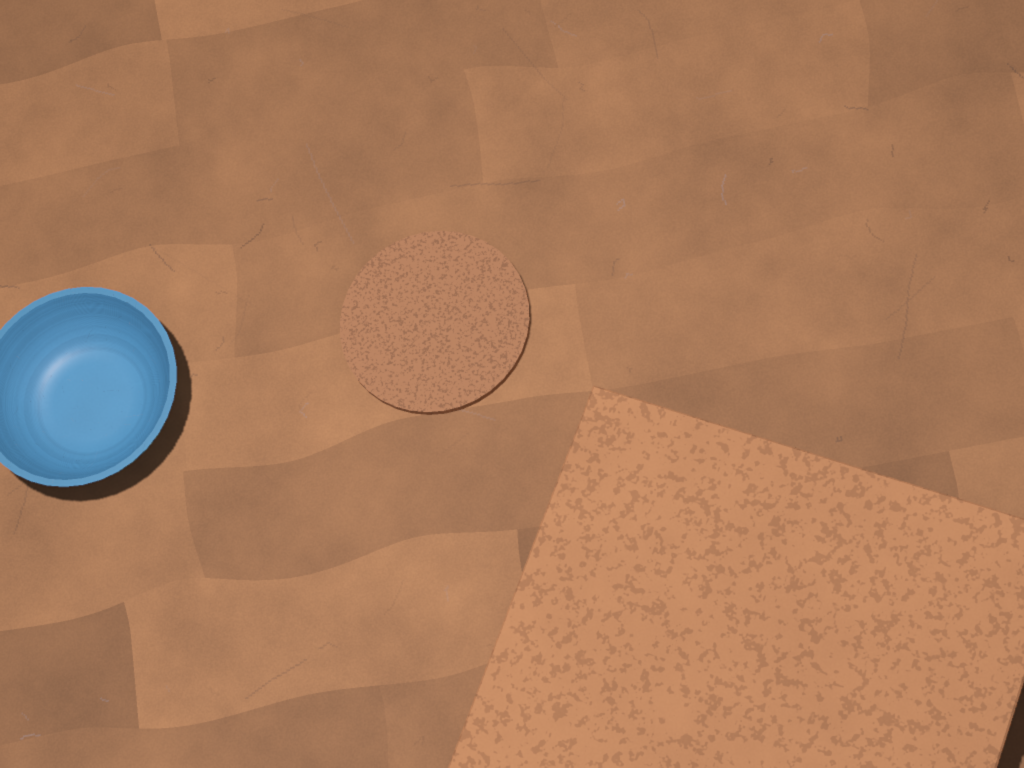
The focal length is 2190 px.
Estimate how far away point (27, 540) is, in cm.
97.1
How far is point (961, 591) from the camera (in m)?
0.864
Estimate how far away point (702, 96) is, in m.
0.987
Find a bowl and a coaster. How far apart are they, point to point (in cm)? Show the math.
Bowl: pixel (82, 385), depth ≈ 98.6 cm
Coaster: pixel (435, 322), depth ≈ 96.8 cm
Offset in the image plane ≈ 16.2 cm
Depth offset = 98.6 − 96.8 = 1.8 cm
Total distance = √(offset in the image plane² + depth offset²) = √(16.2² + 1.8²) = 16.3 cm
